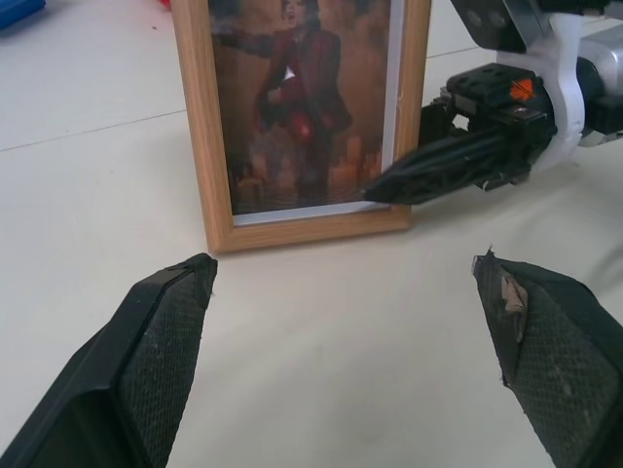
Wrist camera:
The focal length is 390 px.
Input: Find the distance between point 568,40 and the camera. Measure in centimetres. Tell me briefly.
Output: Point 568,40 lies at roughly 18 centimetres from the camera.
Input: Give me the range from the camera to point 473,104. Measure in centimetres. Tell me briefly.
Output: The image puts point 473,104 at a depth of 20 centimetres.
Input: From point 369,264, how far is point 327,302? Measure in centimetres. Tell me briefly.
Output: Going straight from point 369,264 to point 327,302 covers 3 centimetres.
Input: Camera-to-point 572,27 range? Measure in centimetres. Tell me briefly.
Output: From the lens, point 572,27 is about 17 centimetres away.
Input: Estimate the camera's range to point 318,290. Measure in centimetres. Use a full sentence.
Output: The distance from the camera to point 318,290 comes out to 20 centimetres.
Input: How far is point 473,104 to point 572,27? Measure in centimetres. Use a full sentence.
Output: The direct distance between point 473,104 and point 572,27 works out to 5 centimetres.
